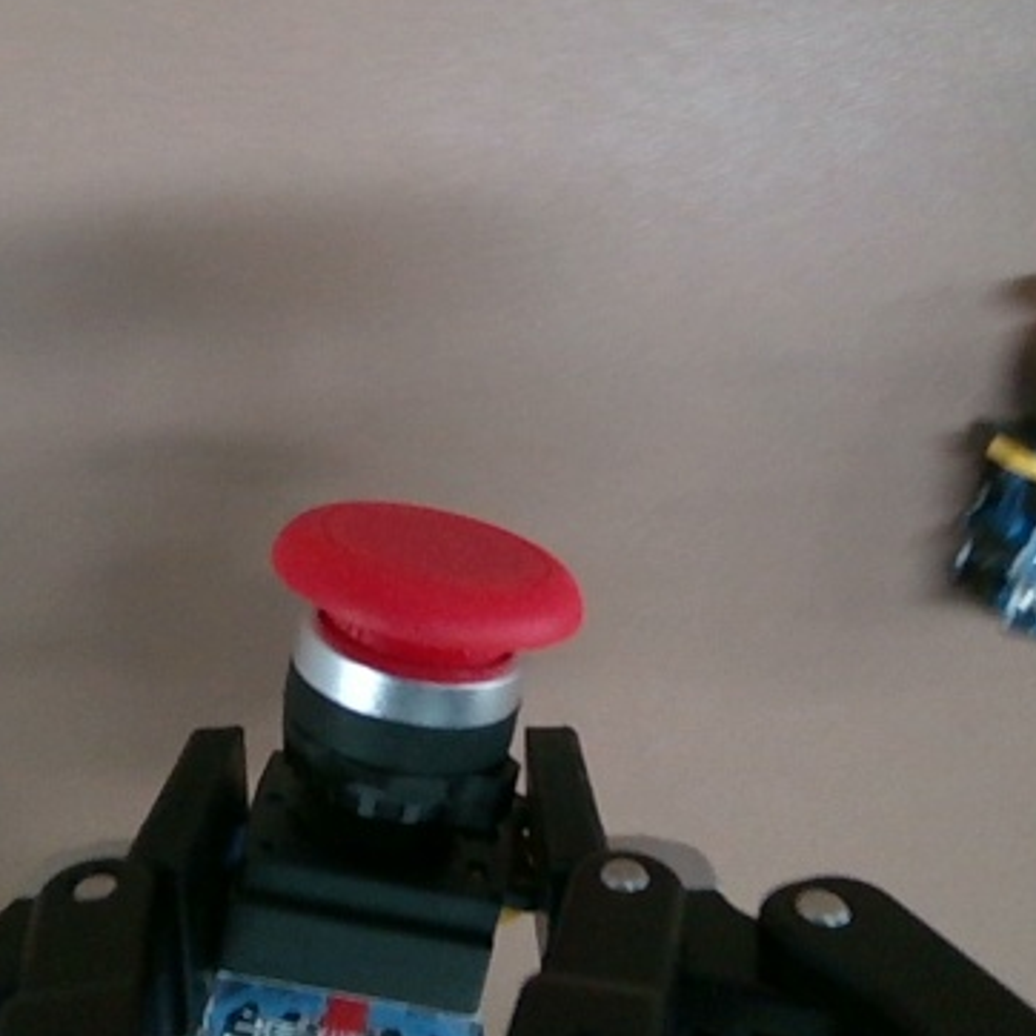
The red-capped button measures 4 centimeters across.
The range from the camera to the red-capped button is 12 centimeters.
